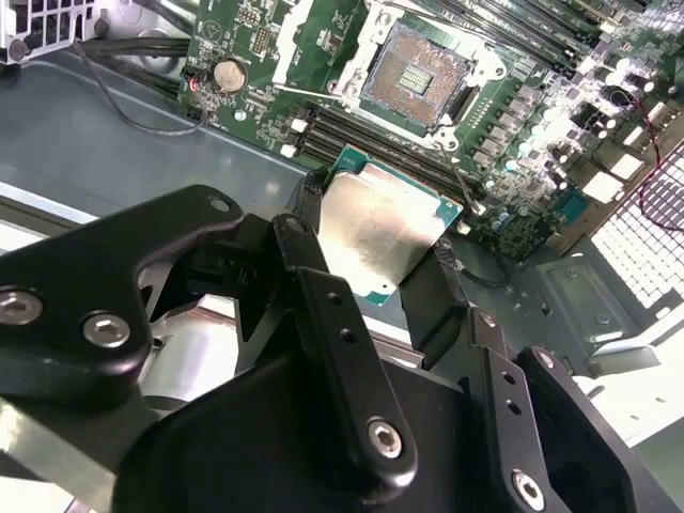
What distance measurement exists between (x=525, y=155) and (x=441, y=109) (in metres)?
0.074

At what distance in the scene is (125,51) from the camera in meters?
0.284

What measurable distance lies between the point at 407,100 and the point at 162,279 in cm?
23.8

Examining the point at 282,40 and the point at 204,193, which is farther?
the point at 282,40

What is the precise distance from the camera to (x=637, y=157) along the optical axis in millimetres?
283

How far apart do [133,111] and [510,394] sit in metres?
0.283

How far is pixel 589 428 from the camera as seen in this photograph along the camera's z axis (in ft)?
0.311

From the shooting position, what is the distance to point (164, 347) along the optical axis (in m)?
0.414

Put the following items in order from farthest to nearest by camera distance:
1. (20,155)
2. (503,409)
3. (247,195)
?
(247,195)
(20,155)
(503,409)

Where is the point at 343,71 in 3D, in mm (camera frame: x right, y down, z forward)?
(2, -116, 270)

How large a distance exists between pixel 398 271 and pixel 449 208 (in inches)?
1.17

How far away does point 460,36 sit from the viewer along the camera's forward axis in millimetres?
265

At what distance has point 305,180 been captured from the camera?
0.143 m

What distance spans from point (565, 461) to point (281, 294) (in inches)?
3.00

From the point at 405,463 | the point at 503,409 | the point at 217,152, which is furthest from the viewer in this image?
the point at 217,152

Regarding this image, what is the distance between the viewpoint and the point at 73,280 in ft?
0.223

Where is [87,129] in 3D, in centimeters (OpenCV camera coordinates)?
(-14.7, -7.1, 24.3)

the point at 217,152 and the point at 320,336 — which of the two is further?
the point at 217,152

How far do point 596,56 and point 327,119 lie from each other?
0.174m

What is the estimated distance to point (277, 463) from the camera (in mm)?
61

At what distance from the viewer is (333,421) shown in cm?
6.5

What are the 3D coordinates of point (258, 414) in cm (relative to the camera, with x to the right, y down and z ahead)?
(-1.3, 2.5, 6.7)

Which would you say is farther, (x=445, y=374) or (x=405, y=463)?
(x=445, y=374)
